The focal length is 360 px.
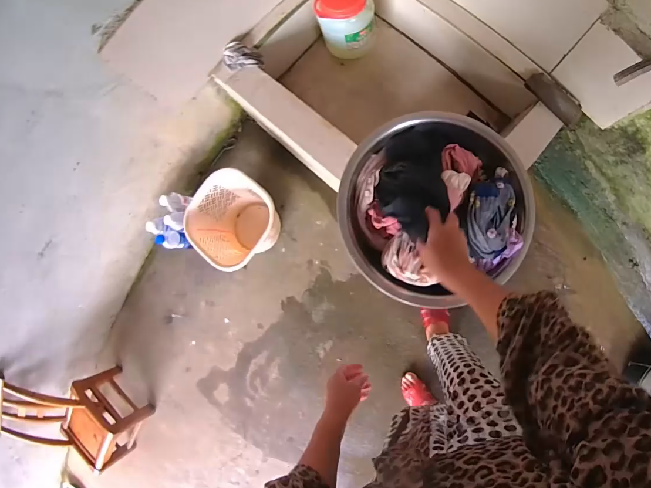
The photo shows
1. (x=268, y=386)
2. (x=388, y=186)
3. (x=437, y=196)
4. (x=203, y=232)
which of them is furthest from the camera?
(x=268, y=386)

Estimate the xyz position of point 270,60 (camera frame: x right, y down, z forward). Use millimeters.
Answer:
(-196, -575, 1039)

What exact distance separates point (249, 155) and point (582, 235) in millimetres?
1333

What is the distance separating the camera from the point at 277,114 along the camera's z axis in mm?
973

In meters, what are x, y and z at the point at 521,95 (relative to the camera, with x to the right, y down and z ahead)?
(0.585, -0.460, 0.920)

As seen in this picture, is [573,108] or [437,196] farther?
[573,108]

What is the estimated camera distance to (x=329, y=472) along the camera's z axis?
454mm

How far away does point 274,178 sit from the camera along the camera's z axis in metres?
1.333

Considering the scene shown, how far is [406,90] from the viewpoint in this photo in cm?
109.0

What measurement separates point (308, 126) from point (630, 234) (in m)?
1.271

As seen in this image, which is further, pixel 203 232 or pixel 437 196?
pixel 203 232

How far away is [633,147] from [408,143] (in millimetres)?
722

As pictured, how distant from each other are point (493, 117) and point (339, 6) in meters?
0.618

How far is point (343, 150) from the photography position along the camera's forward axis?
0.934 meters

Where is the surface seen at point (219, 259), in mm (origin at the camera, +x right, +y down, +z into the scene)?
(-332, 49, 1093)

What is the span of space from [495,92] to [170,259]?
4.487 ft

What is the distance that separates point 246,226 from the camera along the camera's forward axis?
4.361ft

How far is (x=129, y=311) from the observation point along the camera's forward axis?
4.885ft

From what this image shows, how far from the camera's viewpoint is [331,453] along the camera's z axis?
48.6 centimetres

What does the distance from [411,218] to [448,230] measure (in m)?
0.078

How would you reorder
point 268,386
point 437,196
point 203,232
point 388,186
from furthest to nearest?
point 268,386 → point 203,232 → point 388,186 → point 437,196

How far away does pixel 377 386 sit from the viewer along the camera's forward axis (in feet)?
4.039
